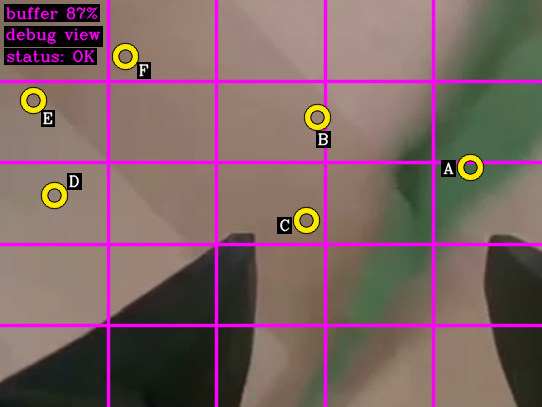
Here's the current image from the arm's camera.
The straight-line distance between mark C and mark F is 5.5 centimetres.
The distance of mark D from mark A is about 9.4 centimetres.
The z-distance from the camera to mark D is 14.3 centimetres.
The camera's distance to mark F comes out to 13.9 centimetres.
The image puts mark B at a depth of 13.8 centimetres.
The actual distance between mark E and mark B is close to 6.4 centimetres.
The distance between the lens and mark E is 14.1 centimetres.
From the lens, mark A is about 13.6 centimetres away.
